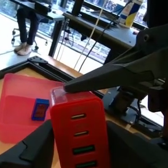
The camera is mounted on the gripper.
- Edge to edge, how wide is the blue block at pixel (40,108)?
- I'd put it at 3.2 centimeters.
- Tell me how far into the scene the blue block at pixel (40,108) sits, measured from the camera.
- That's 42.5 centimeters.
